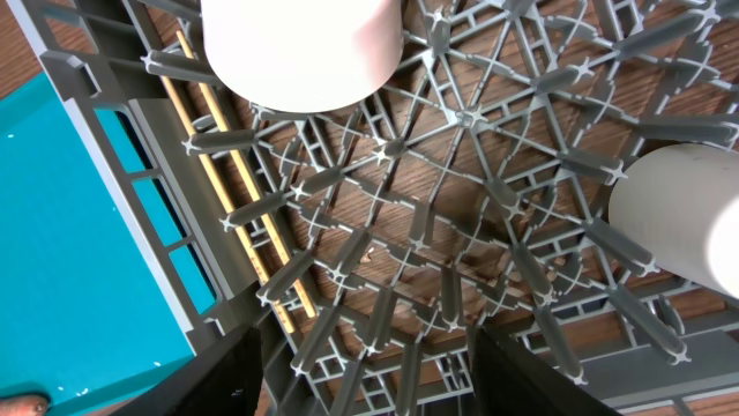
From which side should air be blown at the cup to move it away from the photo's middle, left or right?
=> left
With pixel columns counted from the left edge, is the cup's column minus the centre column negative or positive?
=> positive
